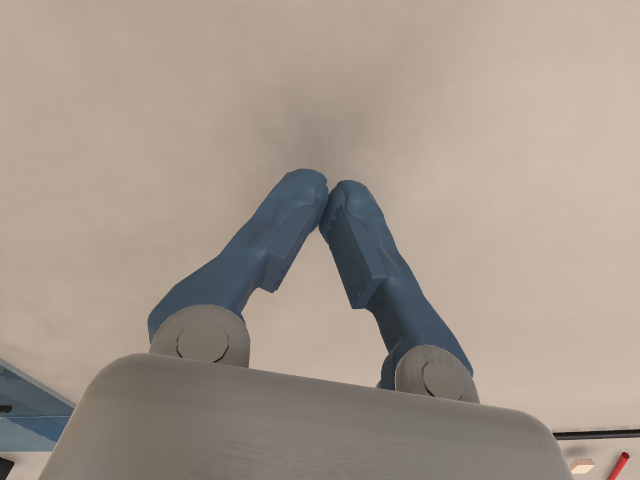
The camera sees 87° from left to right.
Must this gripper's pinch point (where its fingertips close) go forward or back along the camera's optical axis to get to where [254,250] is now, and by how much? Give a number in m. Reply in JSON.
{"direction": "back", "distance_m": 0.037}

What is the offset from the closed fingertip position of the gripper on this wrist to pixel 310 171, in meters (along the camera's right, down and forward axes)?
(-0.004, -0.007, -0.014)

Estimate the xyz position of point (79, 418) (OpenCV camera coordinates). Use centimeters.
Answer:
(-2.8, 2.1, 3.9)

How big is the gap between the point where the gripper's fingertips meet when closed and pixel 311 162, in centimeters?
2.7

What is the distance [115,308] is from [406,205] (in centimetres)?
19.7

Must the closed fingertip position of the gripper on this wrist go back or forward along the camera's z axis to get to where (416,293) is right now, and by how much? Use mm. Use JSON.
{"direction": "back", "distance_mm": 31}

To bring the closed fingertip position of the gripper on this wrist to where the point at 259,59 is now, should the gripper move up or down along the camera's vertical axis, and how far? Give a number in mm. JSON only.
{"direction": "up", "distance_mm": 47}

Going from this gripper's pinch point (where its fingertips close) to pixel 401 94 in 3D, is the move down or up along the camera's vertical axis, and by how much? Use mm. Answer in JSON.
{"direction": "up", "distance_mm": 38}

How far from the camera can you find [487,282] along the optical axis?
192 millimetres

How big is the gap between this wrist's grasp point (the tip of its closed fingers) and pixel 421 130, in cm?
4.8

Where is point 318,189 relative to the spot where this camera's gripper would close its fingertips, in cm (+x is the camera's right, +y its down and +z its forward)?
(-0.2, -0.1, -1.6)

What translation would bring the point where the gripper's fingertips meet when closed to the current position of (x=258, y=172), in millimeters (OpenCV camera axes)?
(-28, -14, 24)

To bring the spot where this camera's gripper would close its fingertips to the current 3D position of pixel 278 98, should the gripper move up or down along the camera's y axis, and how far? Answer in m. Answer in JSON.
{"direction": "up", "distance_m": 0.037}

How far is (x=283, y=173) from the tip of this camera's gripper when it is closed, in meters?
0.033

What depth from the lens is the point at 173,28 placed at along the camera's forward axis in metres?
0.110

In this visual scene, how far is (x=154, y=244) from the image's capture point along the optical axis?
0.179 meters

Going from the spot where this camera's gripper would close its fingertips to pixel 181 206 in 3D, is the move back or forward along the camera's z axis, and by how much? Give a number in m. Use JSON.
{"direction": "forward", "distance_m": 0.039}

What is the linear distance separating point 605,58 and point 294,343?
222 mm

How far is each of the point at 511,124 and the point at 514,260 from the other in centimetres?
8.1

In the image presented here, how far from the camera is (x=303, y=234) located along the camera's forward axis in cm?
9.8
